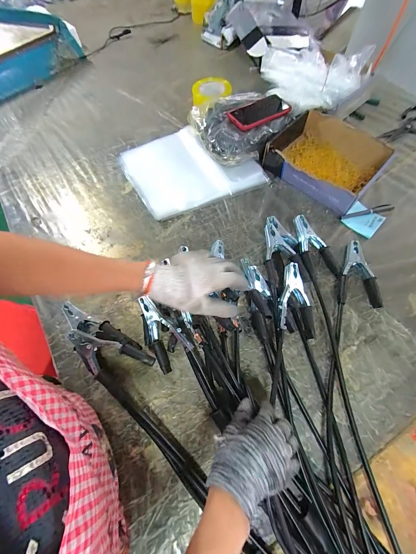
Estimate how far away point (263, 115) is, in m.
0.628
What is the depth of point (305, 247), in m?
0.495
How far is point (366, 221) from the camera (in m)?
0.555
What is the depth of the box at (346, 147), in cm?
61.5
